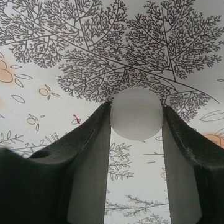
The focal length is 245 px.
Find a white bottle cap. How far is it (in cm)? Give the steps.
Position in the image: (136, 112)
Opposite edges: (136, 87), (136, 140)
Span in the image = 140 − 87 = 53 px
Real span ≈ 3.4 cm
Depth = focal length × real span / span in the image = 245 × 3.4 / 53 = 15.7 cm
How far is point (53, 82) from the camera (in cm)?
14.5
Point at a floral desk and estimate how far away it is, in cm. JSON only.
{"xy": [126, 5], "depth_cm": 11.8}
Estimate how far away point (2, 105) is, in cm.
15.6
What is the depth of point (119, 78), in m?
0.14
